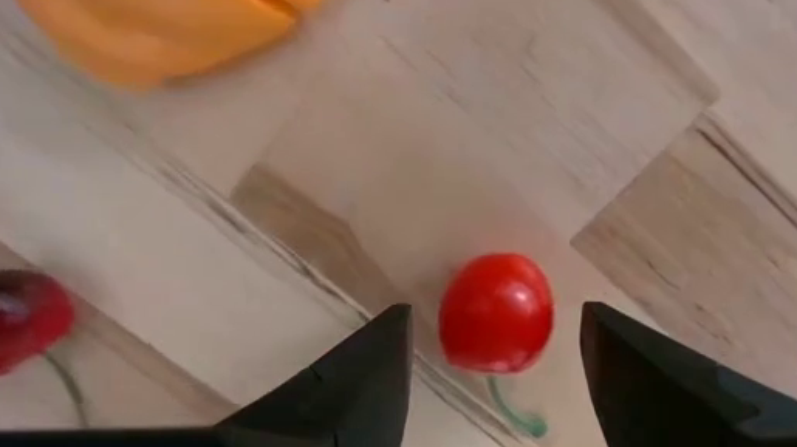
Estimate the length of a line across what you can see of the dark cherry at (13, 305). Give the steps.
Actual size ≈ 2.0 cm
Edge pixels: (13, 269), (13, 367)
Apparent size = 367 − 269 = 98 px
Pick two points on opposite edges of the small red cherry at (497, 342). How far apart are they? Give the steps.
Actual size ≈ 2.2 cm
Edge pixels: (439, 338), (545, 346)
Apparent size = √((545 − 439)² + (346 − 338)²) = 106 px
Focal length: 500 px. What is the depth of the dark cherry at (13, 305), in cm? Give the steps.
Distance = focal length × actual size ÷ apparent size = 500 × 2.0 ÷ 98 = 10.2 cm
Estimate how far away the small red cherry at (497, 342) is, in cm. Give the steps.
Distance = focal length × actual size ÷ apparent size = 500 × 2.2 ÷ 106 = 10.4 cm
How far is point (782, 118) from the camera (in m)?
0.103
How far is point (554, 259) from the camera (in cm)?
11.3
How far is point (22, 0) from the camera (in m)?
0.076
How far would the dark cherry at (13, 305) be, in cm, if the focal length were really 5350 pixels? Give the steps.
Distance = focal length × actual size ÷ apparent size = 5350 × 2.0 ÷ 98 = 109.2 cm
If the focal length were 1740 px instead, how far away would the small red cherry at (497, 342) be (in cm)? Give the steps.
Distance = focal length × actual size ÷ apparent size = 1740 × 2.2 ÷ 106 = 36.1 cm
